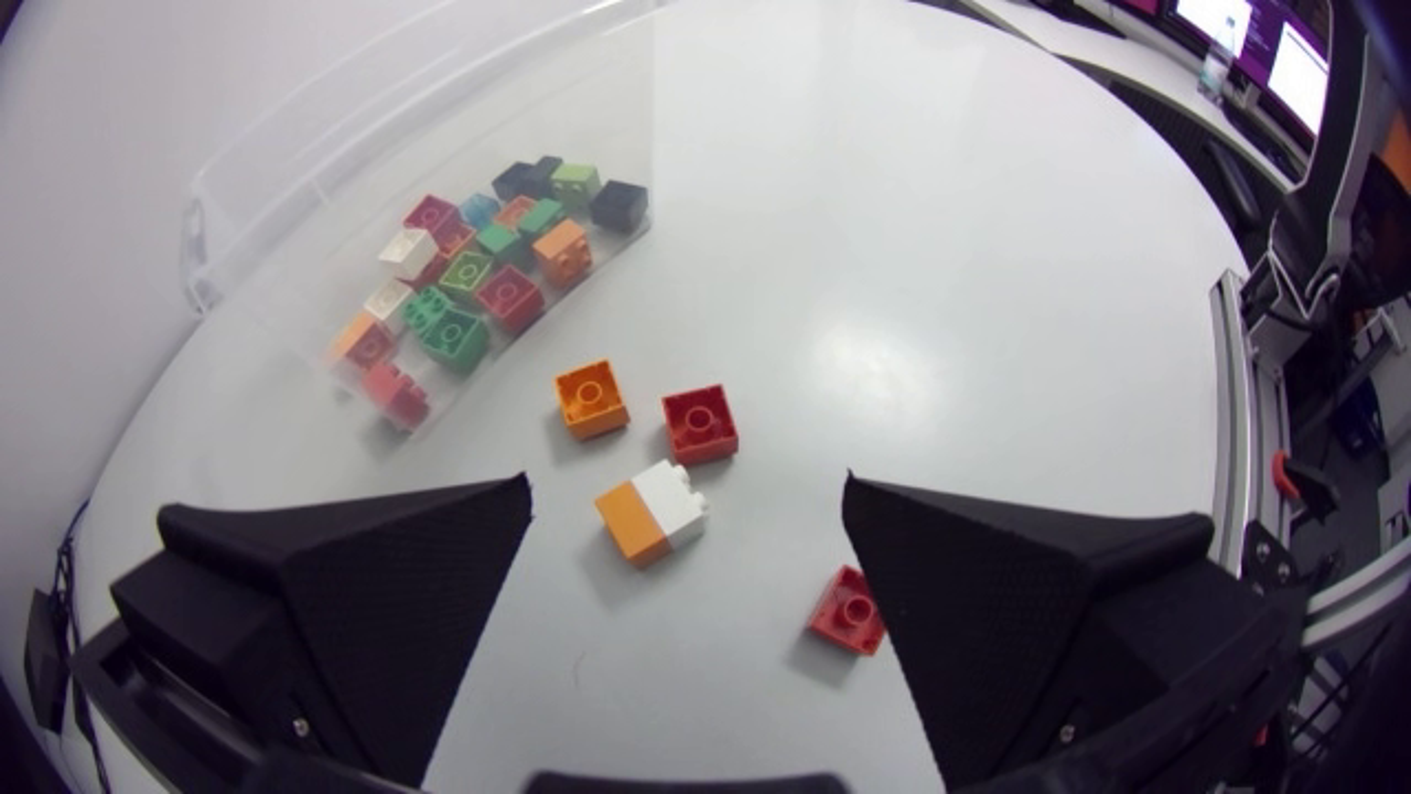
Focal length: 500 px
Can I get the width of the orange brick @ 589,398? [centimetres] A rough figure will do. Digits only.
3

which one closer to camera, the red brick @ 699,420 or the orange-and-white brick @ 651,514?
orange-and-white brick

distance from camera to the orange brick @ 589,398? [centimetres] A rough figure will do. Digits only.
27

